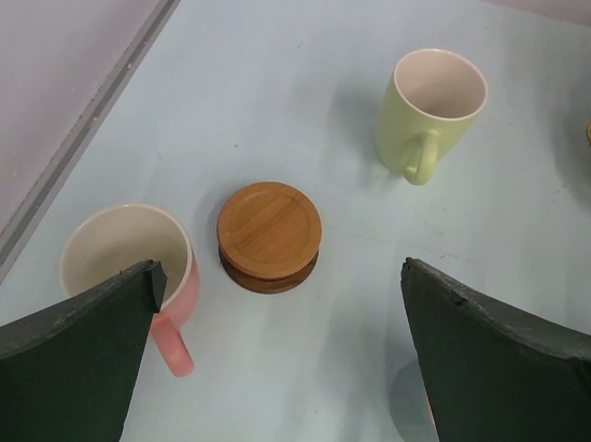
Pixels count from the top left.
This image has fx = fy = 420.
camera depth of pixel 417,120: 13.8 in
depth to pixel 217,174: 16.5 in
measured depth of pixel 78,303: 4.0 in
pixel 140,15 z-depth: 21.9 in
distance camera to pixel 96,289: 4.5 in
which farther pixel 486,375 vs pixel 392,66: Pixel 392,66
